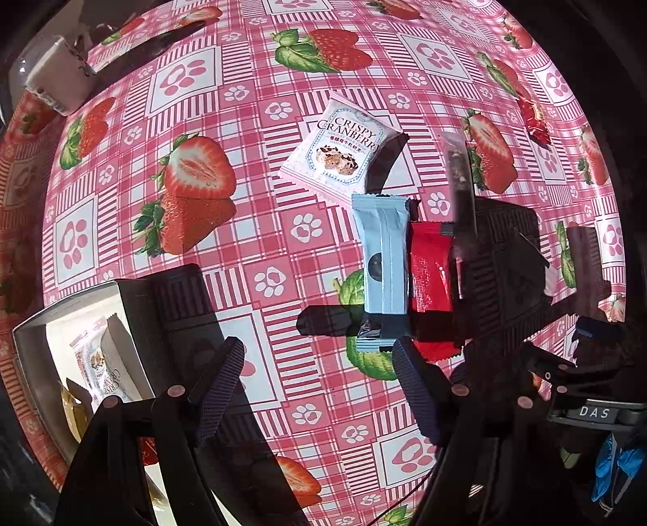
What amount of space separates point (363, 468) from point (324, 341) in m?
0.12

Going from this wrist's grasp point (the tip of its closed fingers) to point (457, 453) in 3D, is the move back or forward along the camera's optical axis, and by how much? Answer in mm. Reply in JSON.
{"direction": "back", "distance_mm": 86}

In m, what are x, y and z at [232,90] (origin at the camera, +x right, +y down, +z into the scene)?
(-0.067, -0.147, 0.149)

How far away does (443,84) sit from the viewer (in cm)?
16.3

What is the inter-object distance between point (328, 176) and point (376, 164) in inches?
1.62

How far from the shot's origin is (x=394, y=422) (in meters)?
0.16

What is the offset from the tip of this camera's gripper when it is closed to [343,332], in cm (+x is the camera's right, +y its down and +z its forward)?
(1.6, 0.1, 2.5)

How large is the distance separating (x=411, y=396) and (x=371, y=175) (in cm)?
13.6

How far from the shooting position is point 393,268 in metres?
0.14

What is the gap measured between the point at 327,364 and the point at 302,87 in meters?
0.20

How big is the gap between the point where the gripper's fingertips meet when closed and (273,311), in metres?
0.04

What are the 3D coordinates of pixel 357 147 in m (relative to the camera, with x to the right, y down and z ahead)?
(0.024, -0.078, 0.136)

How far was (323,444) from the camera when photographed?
0.504 feet

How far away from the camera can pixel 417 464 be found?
0.523 ft

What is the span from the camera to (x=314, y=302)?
0.15m

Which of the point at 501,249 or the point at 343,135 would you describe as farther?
the point at 501,249

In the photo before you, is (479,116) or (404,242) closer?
(404,242)

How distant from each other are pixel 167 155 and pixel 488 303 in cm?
27.0

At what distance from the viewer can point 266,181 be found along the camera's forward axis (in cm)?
15.1

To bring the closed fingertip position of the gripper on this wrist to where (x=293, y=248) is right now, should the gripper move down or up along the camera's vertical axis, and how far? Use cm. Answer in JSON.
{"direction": "up", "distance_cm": 5.2}

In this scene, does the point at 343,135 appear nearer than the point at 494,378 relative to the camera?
Yes

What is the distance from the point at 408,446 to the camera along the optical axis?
158mm

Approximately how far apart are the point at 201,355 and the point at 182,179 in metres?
0.12

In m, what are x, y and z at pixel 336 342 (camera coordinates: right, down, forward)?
(0.012, 0.043, 0.155)

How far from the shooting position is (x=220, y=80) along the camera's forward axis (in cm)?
14.7
